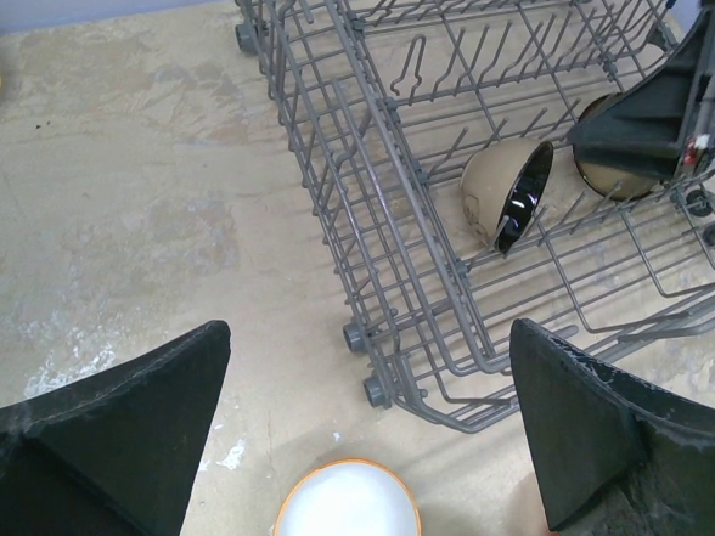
In this picture, how far from the camera is the white bowl near column 349, row 498? Reply in plain English.
Answer:
Maybe 39.3 centimeters.
How far would the fingers have to move in a straight line to touch the rack near column 398, row 75? Reply in plain English.
Answer:
Distance is 44.4 centimeters.
Horizontally speaking, is the white bowl near column 349, row 498 right of the tool tip? Reply YES or NO.
Answer:
NO
